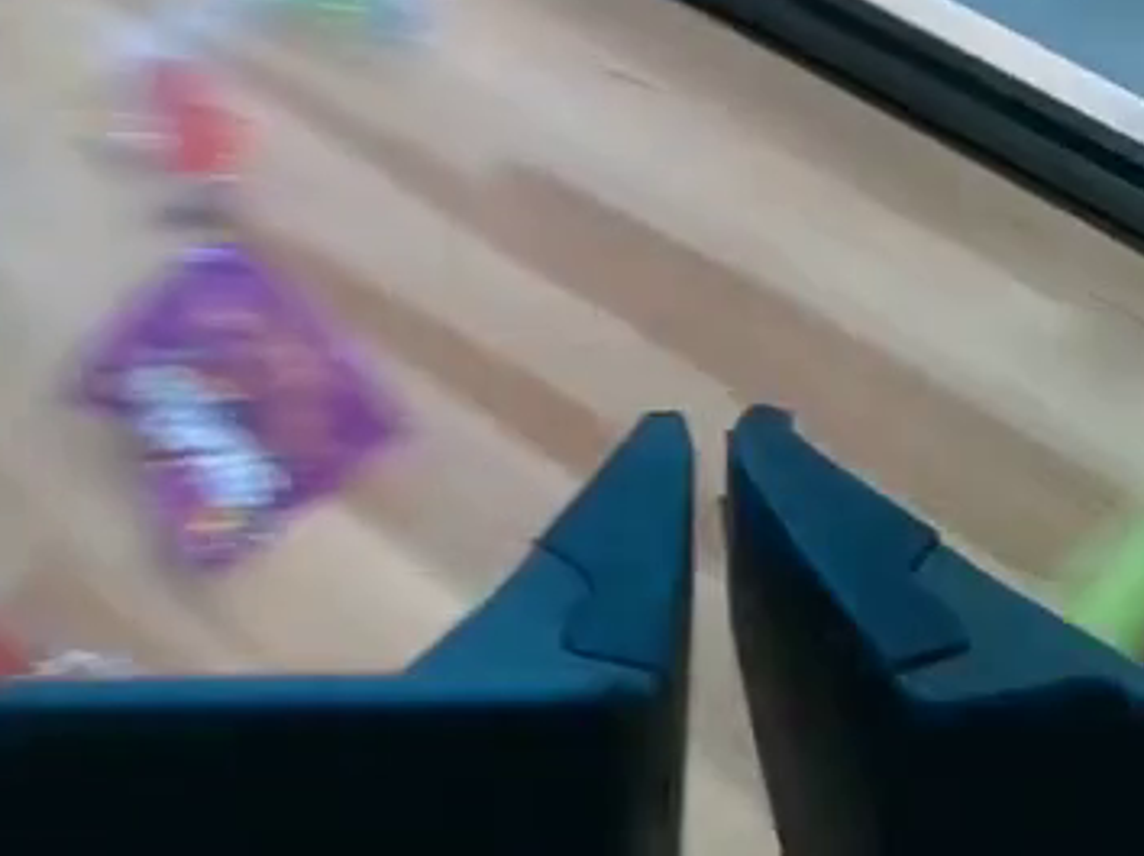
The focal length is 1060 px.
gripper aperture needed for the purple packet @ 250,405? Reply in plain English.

The breadth of the purple packet @ 250,405 is about 6.5 cm.

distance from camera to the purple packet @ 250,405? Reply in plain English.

Relative to the camera, the purple packet @ 250,405 sits at a depth of 30.9 cm.

